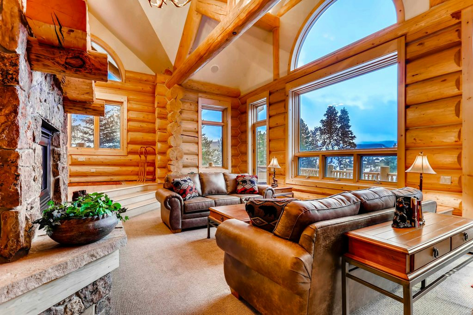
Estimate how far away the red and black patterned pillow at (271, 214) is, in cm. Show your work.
Endpoints: (248, 200), (295, 200)
Actual span: about 35.2 cm
Span in pixels = 295 - 248 = 47 px
Focal length: about 220 px
Distance from the camera = focal length * actual span / span in pixels = 220 * 35.2 / 47 = 164.8 cm
